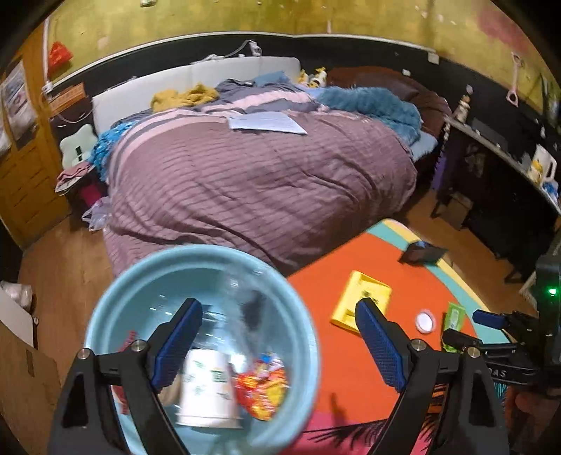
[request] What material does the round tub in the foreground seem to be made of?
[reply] Plastic
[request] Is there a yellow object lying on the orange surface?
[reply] Yes, a yellow object is lying on the orange surface.
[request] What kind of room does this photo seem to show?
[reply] It seems to be a bedroom, with a large bed in the background.
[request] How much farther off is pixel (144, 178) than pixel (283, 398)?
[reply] Relative to pixel (283, 398), pixel (144, 178) is further back by 26.2 centimeters.
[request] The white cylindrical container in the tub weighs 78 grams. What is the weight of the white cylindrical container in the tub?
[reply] 78 grams
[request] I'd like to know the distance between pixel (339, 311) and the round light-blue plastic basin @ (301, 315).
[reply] The distance from pixel (339, 311) to the round light-blue plastic basin @ (301, 315) is 10.9 centimeters.
